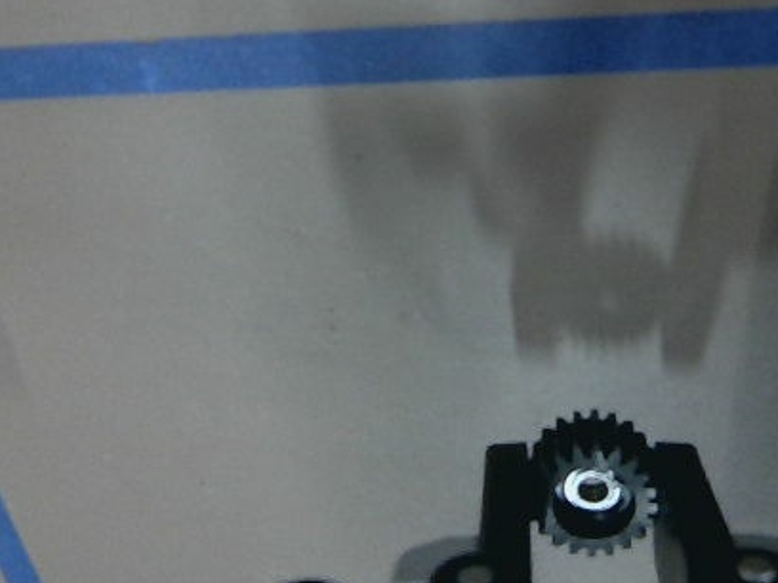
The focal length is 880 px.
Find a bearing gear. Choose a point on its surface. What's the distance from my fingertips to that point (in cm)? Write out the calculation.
Where the fingertips would meet: at (590, 497), depth: about 16.0 cm
Bearing gear: at (590, 458), depth: about 14.3 cm
Ahead = object depth - fingertip depth = 14.3 - 16.0 = -1.7 cm
Right of the fingertips: about -0.1 cm
Down from the fingertips: about -1.2 cm
Total distance = sqrt(ahead^2 + right^2 + down^2) = sqrt((-1.7)^2 + (-0.1)^2 + (-1.2)^2) = 2.1 cm
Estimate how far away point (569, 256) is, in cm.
16.5
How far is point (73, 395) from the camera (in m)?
0.191
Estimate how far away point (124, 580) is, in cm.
21.7
